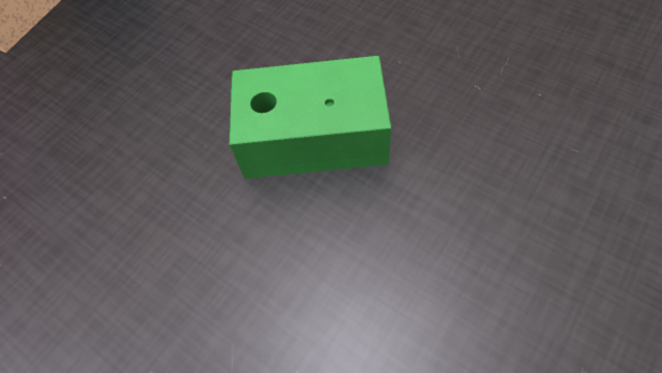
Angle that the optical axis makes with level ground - 60°
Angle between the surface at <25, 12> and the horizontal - 90°
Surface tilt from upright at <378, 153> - 0°
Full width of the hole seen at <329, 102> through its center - 0.5 centimeters
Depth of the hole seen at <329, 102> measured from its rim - 0.3 centimeters
